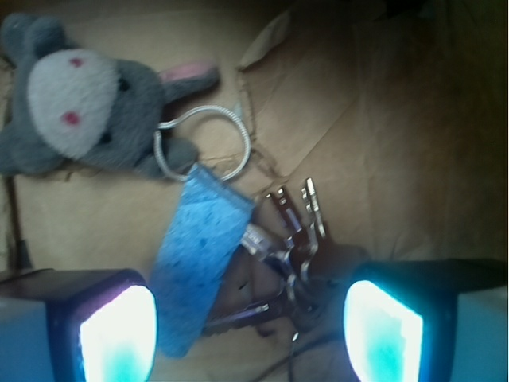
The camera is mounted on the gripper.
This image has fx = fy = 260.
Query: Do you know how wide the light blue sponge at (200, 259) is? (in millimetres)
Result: 24 mm.
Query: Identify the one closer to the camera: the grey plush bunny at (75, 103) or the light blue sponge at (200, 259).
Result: The grey plush bunny.
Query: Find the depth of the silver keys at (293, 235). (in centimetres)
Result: 11.8 cm.
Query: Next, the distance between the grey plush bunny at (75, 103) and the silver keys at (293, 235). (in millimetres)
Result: 95 mm.
